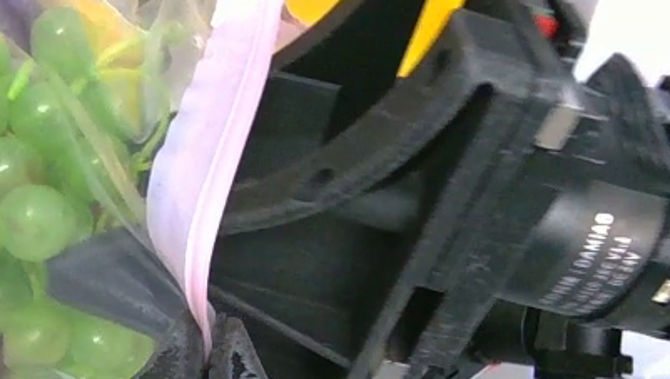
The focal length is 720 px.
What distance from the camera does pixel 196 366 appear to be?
0.355 ft

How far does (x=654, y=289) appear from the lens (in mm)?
174

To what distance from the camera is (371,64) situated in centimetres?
20.2

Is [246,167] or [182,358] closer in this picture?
[182,358]

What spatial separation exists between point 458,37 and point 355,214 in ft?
0.131

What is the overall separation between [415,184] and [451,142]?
0.013 meters

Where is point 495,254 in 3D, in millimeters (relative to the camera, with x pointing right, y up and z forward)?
(33, -14, 156)

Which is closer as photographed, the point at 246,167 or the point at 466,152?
the point at 466,152

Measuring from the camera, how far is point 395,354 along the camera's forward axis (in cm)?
17.4

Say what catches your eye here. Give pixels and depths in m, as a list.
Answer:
- zipper [216, 122]: 0.154 m

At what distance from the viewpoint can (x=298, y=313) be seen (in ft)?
0.548

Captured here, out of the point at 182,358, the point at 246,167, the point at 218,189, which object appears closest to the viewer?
the point at 182,358

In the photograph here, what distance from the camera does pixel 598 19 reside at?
0.148 m

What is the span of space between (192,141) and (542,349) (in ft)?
1.146

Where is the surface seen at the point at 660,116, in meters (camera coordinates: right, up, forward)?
(0.072, 0.016, 0.173)

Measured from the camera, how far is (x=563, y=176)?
149 millimetres

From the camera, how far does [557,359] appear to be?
45.2 cm

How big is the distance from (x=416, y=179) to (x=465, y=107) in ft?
0.062
